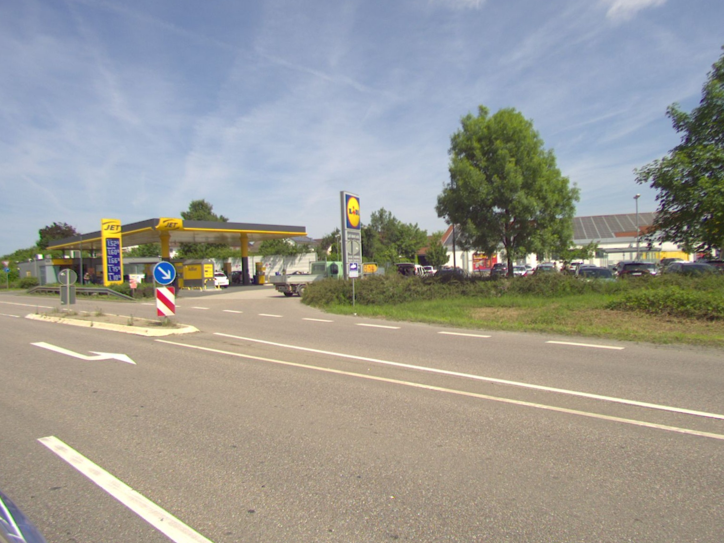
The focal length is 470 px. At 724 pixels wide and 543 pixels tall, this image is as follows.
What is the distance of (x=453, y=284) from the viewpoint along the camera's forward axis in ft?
64.7

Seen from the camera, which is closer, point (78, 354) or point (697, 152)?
point (78, 354)

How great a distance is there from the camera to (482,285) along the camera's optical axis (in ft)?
61.5

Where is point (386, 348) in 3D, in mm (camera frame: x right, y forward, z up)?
(515, 9708, -1536)

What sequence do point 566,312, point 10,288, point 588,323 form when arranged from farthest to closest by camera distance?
1. point 10,288
2. point 566,312
3. point 588,323

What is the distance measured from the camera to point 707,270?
16.7 m

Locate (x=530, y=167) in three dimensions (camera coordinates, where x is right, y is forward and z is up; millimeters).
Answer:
(6467, 17856, 3863)

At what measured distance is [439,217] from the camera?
20968 mm

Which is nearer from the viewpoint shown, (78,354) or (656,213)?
(78,354)

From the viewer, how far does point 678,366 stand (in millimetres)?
6986

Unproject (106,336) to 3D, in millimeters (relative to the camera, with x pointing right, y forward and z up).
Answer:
(-6658, 12594, -1658)

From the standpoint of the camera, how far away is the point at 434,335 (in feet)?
39.0

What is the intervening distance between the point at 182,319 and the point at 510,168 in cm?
1350

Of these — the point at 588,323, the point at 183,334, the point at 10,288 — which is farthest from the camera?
the point at 10,288

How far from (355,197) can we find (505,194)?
1232cm

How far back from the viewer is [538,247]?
1830 centimetres

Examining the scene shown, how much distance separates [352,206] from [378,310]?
990cm

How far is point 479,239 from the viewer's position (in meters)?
18.8

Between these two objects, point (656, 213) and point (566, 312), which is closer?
point (566, 312)

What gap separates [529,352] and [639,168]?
14.9 metres

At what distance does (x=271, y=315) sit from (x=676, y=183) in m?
16.2

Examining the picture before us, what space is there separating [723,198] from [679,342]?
10.1 meters

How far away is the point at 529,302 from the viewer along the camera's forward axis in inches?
658
